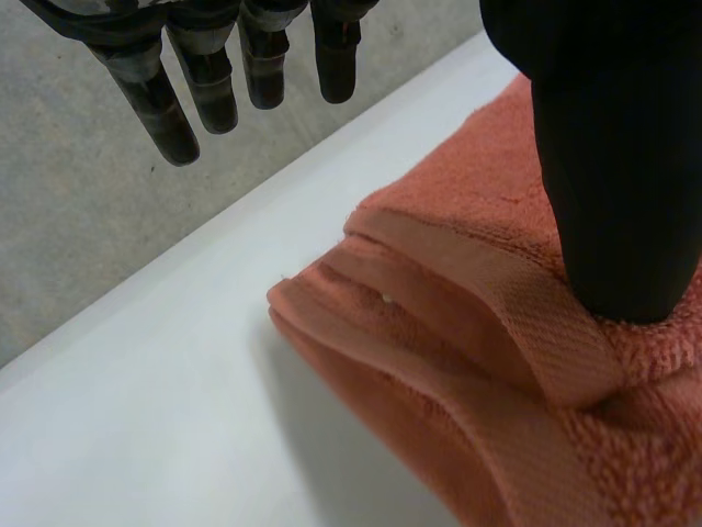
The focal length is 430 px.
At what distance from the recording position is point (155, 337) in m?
0.34

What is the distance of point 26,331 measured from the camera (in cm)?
57.4

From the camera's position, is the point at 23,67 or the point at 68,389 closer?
the point at 68,389

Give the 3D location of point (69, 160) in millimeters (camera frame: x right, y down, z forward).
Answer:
(-361, -136, 546)

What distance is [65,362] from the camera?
42.0 centimetres

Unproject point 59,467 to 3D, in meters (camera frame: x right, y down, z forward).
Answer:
(-0.172, 0.118, 0.251)

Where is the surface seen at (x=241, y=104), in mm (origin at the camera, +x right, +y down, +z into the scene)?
(-156, -229, 606)

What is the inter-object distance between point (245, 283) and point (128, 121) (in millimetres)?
373

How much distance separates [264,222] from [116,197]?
26.7 centimetres

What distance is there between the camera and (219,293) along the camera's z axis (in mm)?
343

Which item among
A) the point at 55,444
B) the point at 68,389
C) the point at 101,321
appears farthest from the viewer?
the point at 101,321

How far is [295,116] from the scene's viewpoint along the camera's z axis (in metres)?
0.64

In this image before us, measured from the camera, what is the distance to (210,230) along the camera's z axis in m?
0.56

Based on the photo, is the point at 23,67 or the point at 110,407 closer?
the point at 110,407

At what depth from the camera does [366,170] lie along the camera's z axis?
40.2 cm

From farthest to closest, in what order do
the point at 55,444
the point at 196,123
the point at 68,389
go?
the point at 196,123, the point at 68,389, the point at 55,444

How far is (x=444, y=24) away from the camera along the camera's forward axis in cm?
69.8

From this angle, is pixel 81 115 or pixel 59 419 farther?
pixel 81 115

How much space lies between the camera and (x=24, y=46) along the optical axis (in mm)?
501

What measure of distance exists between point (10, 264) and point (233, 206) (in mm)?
289

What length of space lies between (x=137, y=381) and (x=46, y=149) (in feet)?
1.33

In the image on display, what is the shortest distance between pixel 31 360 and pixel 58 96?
324 millimetres

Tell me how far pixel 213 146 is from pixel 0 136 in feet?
0.81
